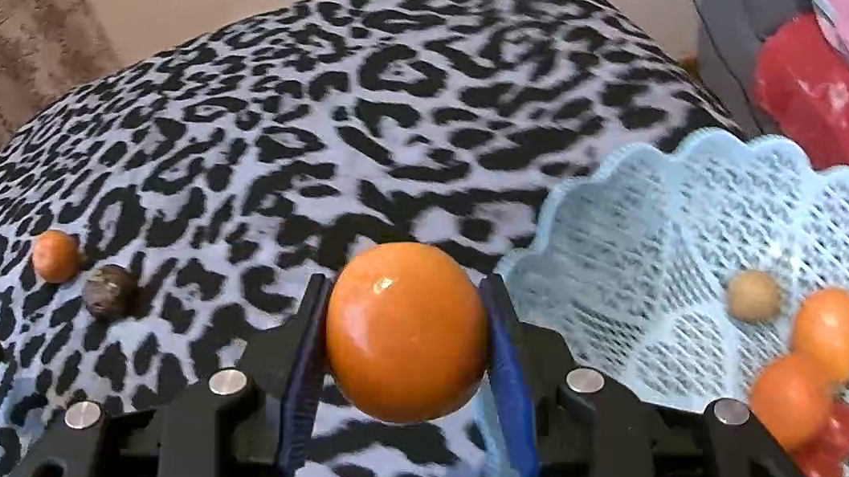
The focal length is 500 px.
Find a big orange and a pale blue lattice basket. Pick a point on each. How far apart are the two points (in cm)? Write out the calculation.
Big orange: at (405, 311), depth ~ 9.8 cm
Pale blue lattice basket: at (632, 257), depth ~ 20.0 cm
Gap in the image plane ~ 10.3 cm
Depth gap = 20.0 - 9.8 = 10.2 cm
Straight-line distance = sqrt(gap in the image plane**2 + depth gap**2) = sqrt(10.3**2 + 10.2**2) = 14.5 cm
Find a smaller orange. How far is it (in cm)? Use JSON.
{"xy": [56, 261], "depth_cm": 29.6}
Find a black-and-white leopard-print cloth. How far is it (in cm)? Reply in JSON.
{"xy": [422, 105], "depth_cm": 34.4}
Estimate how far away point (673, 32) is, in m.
1.27
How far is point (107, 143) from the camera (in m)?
0.43
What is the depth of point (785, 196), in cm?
18.3
